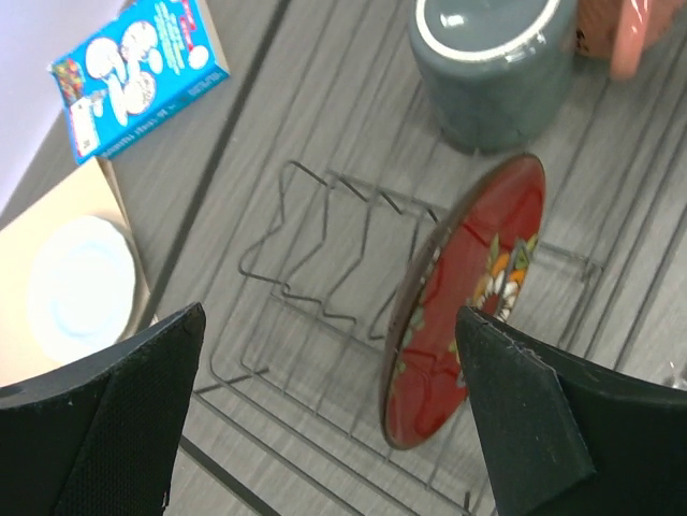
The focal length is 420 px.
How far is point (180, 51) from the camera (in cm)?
41.4
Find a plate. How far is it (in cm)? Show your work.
Pixel: (473, 260)
Edges: (383, 434), (530, 155)
Span in pixels = sqrt((530 - 383)**2 + (434 - 155)**2) = 315 px
Physical span ~ 13.9 cm
Depth = focal length * physical span / span in pixels = 420 * 13.9 / 315 = 18.5 cm
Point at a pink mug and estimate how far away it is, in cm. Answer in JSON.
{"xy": [616, 29], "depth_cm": 21.9}
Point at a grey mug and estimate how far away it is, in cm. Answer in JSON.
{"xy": [495, 58], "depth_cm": 20.3}
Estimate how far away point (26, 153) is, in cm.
51.5
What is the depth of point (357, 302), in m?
0.326
